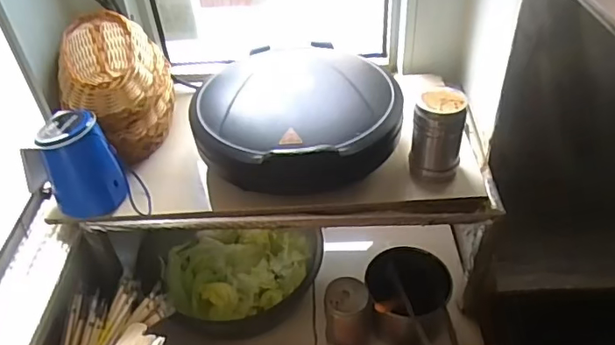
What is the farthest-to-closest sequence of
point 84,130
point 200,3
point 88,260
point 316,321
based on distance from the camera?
point 200,3, point 316,321, point 88,260, point 84,130

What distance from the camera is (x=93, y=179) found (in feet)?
2.204

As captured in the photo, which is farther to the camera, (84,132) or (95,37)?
(95,37)

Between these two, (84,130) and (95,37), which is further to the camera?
(95,37)

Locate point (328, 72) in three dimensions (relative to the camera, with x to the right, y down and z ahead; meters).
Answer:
(0.029, -0.141, 0.744)

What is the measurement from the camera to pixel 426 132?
671 millimetres

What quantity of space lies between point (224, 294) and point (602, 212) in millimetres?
625

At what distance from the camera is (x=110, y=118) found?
2.311 feet

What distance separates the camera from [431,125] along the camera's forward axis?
663 mm

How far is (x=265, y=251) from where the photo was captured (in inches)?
34.95

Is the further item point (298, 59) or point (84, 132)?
point (298, 59)

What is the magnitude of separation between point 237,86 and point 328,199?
0.677ft

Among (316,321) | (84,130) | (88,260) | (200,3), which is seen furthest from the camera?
(200,3)

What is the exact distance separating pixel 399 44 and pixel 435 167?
1.076ft

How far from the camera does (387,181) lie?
710 millimetres

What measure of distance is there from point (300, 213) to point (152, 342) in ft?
0.799

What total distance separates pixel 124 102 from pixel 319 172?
0.895 ft

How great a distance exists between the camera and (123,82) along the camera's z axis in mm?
700

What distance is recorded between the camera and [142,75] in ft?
2.385

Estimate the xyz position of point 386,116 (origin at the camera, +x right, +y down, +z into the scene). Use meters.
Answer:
(0.101, -0.071, 0.677)

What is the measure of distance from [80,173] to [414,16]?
57.5 cm

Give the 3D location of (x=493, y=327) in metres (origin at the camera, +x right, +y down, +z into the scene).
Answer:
(0.286, 0.238, 0.818)

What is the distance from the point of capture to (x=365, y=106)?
68.5 cm
